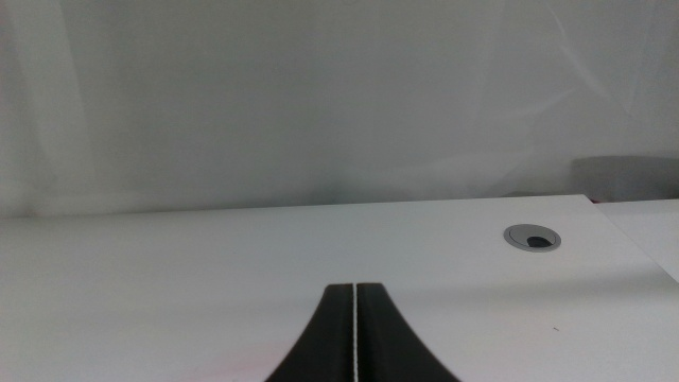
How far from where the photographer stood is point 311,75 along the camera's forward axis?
548mm

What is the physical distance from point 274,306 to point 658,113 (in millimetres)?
555

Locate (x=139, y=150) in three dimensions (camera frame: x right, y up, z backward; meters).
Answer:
(-0.227, 0.051, -0.567)

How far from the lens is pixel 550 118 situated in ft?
1.998

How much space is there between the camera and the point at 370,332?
0.091 m

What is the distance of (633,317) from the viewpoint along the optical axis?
0.389 m

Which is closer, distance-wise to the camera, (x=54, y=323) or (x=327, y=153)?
(x=54, y=323)

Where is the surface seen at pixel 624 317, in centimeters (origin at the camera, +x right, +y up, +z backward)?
(23.7, -10.1, -39.0)

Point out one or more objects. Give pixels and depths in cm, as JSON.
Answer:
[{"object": "round grey grommet", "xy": [533, 238], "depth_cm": 51.1}]

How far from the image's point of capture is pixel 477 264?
0.468 meters

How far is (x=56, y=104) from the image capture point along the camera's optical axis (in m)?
0.536

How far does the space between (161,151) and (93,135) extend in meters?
0.076

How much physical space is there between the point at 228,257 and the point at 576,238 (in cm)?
36.7

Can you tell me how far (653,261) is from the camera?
18.27 inches

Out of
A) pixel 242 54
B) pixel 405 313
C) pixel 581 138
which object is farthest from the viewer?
pixel 581 138

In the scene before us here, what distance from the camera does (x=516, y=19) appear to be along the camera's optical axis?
54.9cm

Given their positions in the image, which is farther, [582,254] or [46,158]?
[46,158]

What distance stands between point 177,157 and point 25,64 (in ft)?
0.598
